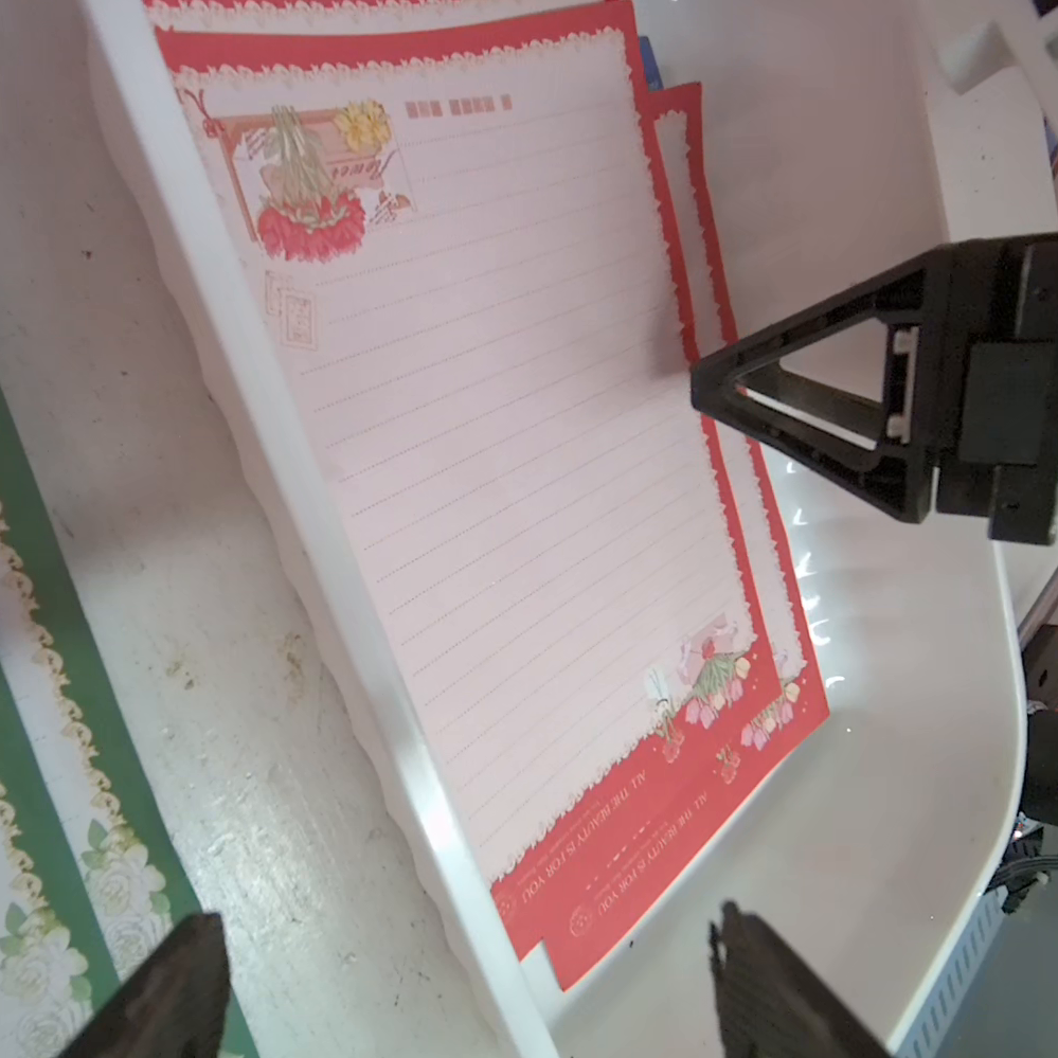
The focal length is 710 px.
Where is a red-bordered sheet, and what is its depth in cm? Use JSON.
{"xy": [338, 171], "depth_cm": 19.2}
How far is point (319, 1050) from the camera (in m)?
0.193
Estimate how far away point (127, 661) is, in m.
0.167
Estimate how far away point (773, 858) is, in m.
0.286
